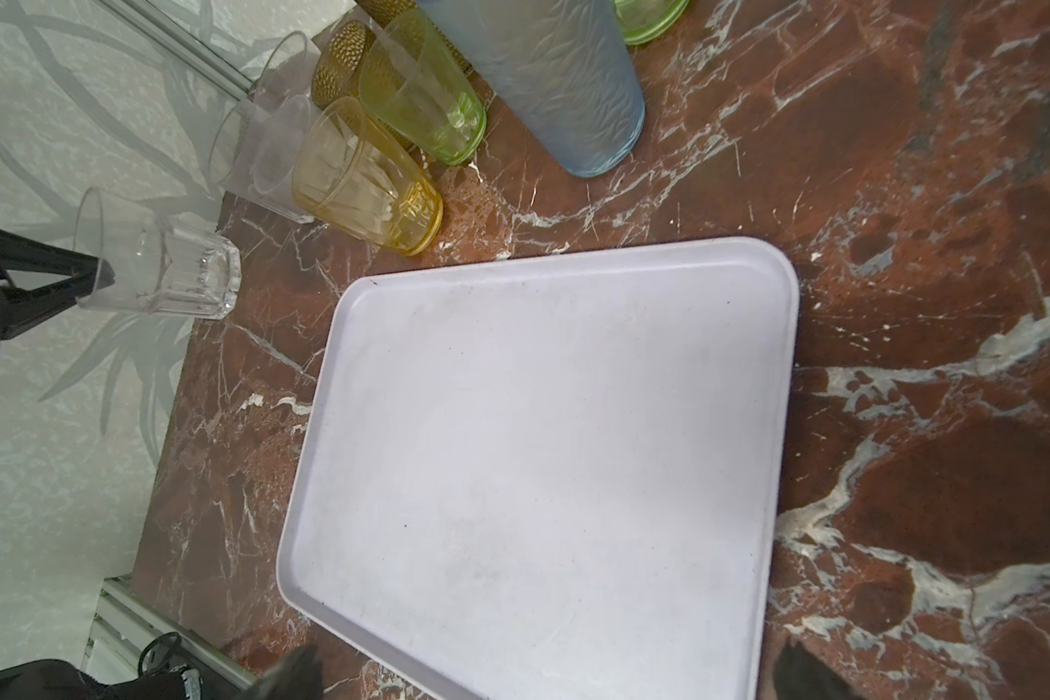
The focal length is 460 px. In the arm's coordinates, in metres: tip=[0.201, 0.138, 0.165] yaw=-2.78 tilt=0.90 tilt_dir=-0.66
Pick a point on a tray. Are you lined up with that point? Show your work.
Tray: pixel (530, 520)
Where the gripper would land if lowered vertically: (713, 592)
Error right in the image: about -0.106 m
Error up in the image: about 0.034 m
Image right, in the arm's axes = (cos(yaw), sin(yaw)) = (cos(-2.78), sin(-2.78)) = (-0.935, -0.354)
Image up, in the arm's axes = (-sin(yaw), cos(yaw)) = (0.354, -0.935)
Move = error right * image right + error up * image up = -0.106 * (-0.935, -0.354) + 0.034 * (0.354, -0.935) = (0.111, 0.006) m
Target = tip + move = (0.201, 0.138) + (0.111, 0.006) = (0.312, 0.144) m
Distance to move = sqrt(0.111^2 + 0.006^2) = 0.111 m
Lined up (within 0.02 m)? 0.111 >= 0.02, so no
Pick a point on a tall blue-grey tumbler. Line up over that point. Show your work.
Tall blue-grey tumbler: pixel (543, 48)
Where the gripper would land if lowered vertically: (713, 592)
Error right in the image: about -0.035 m
Error up in the image: about 0.243 m
Image right, in the arm's axes = (cos(yaw), sin(yaw)) = (cos(-2.78), sin(-2.78)) = (-0.935, -0.354)
Image up, in the arm's axes = (-sin(yaw), cos(yaw)) = (0.354, -0.935)
Move = error right * image right + error up * image up = -0.035 * (-0.935, -0.354) + 0.243 * (0.354, -0.935) = (0.119, -0.215) m
Target = tip + move = (0.201, 0.138) + (0.119, -0.215) = (0.320, -0.077) m
Distance to move = sqrt(0.119^2 + (-0.215)^2) = 0.246 m
Lined up to begin with (within 0.02 m)? 0.246 >= 0.02, so no
